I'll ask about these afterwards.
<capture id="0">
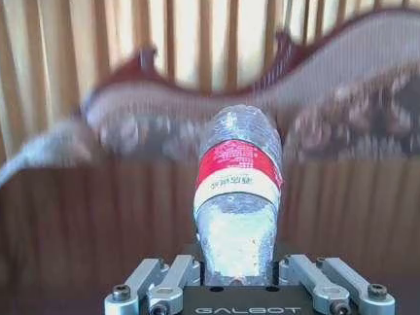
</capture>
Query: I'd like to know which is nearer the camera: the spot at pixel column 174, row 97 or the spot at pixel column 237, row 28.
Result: spot at pixel column 174, row 97
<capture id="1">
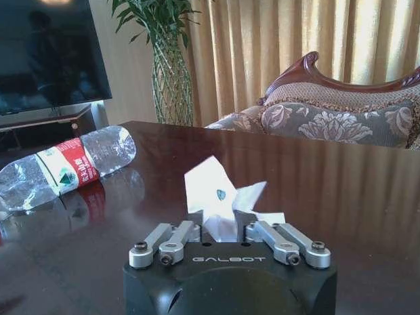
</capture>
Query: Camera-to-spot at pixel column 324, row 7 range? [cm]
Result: 181
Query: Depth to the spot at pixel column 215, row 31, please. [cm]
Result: 235
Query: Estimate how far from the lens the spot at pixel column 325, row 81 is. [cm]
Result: 147
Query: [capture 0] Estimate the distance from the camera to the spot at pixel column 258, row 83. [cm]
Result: 168
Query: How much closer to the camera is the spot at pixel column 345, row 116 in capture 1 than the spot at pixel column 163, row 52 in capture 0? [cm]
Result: 85
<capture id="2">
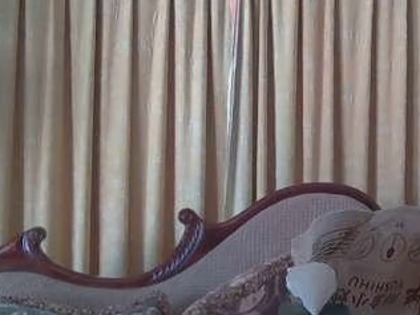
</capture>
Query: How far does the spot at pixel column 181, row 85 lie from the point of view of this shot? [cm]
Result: 255
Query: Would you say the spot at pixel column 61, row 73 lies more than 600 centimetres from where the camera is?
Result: nope
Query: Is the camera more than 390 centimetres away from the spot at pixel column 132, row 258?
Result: nope
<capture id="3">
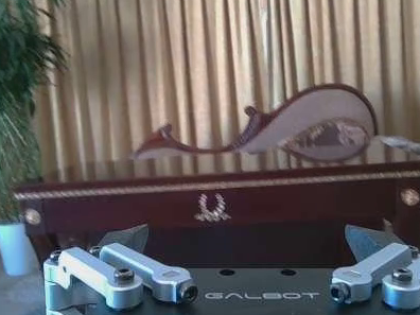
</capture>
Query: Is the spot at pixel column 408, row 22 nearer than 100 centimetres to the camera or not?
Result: nope
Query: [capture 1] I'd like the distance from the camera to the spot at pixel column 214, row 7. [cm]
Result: 227
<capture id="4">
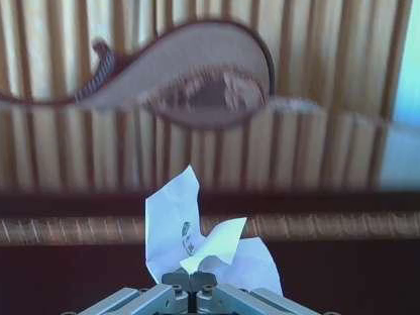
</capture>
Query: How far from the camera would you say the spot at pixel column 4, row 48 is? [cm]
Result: 218
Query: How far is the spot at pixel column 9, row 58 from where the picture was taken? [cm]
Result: 219
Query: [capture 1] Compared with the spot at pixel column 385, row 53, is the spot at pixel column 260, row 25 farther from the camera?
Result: yep
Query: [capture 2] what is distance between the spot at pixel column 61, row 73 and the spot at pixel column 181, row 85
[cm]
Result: 56
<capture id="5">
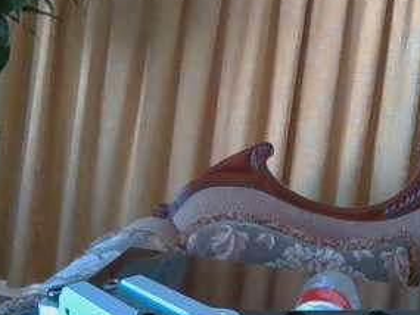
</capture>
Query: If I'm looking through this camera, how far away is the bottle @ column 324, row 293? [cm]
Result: 55
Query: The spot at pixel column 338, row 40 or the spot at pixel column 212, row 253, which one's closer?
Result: spot at pixel column 212, row 253
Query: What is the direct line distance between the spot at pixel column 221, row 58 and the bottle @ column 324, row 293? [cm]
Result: 205
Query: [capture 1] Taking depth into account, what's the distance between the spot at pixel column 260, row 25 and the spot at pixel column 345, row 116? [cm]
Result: 125
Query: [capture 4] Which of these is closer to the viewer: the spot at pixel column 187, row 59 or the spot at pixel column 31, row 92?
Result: spot at pixel column 187, row 59
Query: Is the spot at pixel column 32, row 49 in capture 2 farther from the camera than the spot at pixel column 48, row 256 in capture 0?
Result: yep
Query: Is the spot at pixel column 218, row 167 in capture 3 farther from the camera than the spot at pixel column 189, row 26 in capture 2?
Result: nope
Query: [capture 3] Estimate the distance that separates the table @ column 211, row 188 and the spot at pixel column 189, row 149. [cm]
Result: 161
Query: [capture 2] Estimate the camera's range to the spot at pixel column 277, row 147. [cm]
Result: 255
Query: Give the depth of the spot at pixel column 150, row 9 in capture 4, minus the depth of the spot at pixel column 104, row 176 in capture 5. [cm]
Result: -37
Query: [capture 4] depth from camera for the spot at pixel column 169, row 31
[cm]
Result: 184
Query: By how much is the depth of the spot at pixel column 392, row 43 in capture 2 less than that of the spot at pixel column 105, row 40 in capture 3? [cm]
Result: 77
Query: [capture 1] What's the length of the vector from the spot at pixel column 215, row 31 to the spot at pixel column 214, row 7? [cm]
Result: 20
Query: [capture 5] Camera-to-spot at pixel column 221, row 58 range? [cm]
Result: 253
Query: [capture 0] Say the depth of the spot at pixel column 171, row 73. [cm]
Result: 215
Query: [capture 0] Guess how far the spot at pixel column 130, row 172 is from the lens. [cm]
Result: 48
